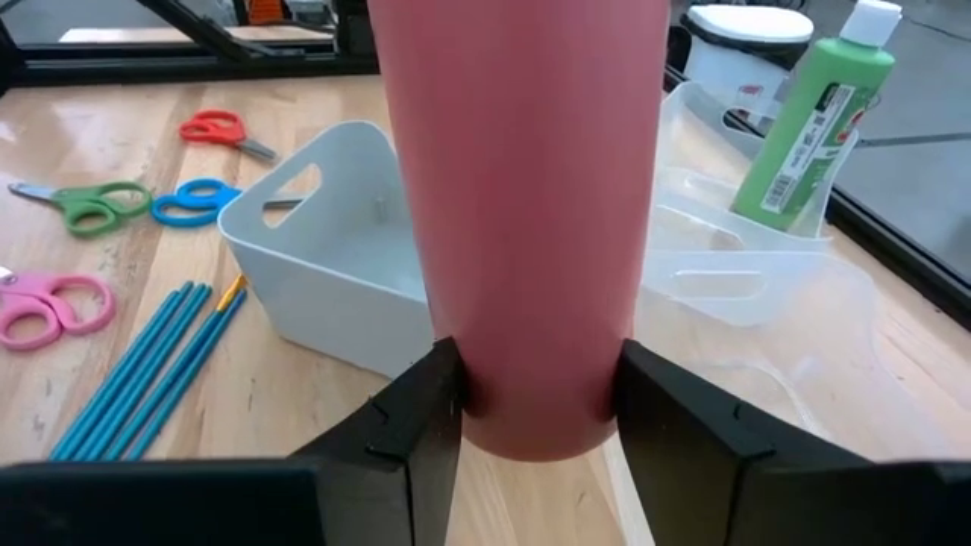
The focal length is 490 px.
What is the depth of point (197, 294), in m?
0.308
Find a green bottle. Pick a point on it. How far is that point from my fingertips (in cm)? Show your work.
Where the fingertips would meet: at (535, 360), depth ≈ 10.9 cm
Green bottle: at (844, 67), depth ≈ 31.6 cm
Forward = object depth - fingertip depth = 31.6 - 10.9 = 20.7 cm
Right of the fingertips ≈ 22.0 cm
Down from the fingertips ≈ -15.3 cm
Straight-line distance = √(forward² + right² + down²) = √(20.7² + 22.0² + (-15.3)²) = 33.9 cm
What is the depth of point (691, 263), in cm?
25.3
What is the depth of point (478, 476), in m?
0.239
